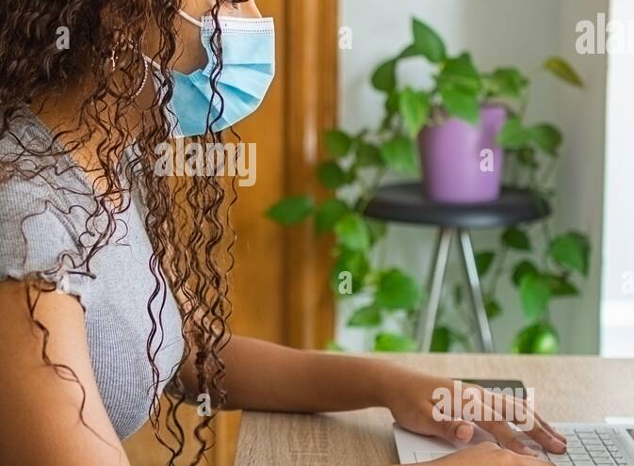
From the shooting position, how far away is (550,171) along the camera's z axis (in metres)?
2.91

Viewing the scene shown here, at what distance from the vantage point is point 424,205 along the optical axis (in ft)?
8.74

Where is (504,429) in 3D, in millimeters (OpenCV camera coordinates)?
(187, 197, 1371)

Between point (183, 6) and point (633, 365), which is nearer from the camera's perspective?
point (183, 6)

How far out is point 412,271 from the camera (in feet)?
9.99

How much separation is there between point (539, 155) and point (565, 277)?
28 centimetres

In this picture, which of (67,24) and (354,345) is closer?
(67,24)

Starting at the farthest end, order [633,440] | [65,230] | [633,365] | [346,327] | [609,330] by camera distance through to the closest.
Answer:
[346,327]
[609,330]
[633,365]
[633,440]
[65,230]

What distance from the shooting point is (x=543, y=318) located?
9.67 feet

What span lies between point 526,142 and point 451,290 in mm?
420

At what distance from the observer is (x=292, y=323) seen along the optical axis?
308 centimetres

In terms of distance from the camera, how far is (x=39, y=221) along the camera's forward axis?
3.58 feet

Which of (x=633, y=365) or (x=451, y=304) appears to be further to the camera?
(x=451, y=304)

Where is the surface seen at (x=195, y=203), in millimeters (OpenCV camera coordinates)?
(-132, -32, 1455)

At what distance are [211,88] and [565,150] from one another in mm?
1682

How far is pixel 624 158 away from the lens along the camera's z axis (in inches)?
99.3

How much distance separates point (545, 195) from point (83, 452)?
202 cm

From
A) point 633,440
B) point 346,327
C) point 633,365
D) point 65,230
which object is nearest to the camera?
point 65,230

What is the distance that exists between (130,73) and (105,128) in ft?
0.18

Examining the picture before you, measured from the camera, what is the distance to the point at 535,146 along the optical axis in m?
2.88

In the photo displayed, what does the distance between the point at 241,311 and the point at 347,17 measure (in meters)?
0.71

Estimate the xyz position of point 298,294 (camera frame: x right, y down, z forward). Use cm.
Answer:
(-4, 14, 306)

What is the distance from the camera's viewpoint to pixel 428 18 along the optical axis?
296cm
